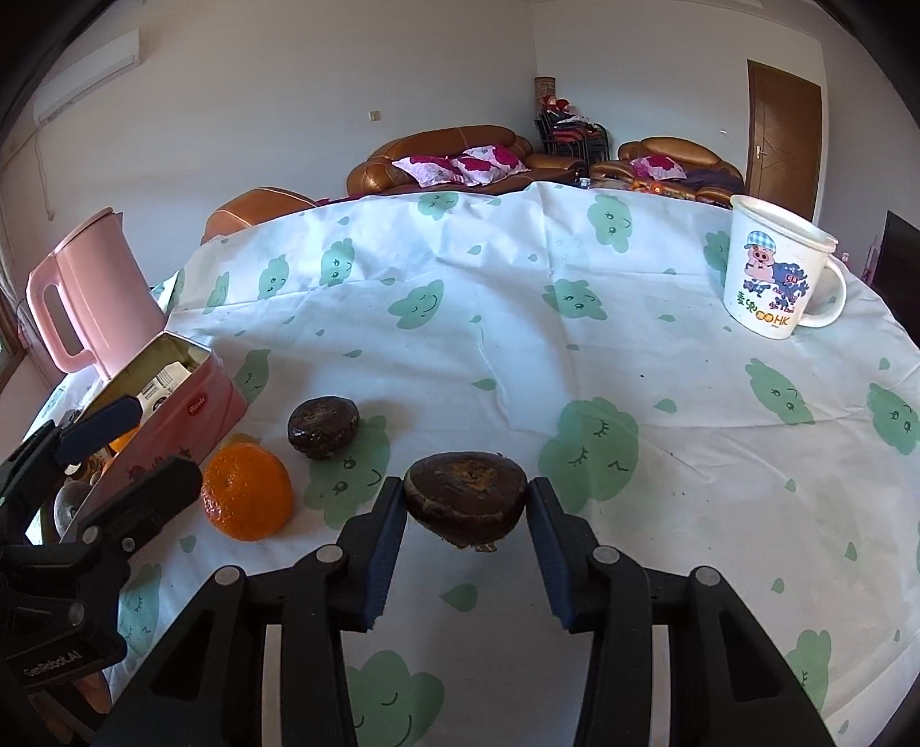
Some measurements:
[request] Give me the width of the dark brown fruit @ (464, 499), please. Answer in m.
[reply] 0.039 m
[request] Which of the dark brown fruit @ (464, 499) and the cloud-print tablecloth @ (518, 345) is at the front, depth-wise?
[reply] the dark brown fruit
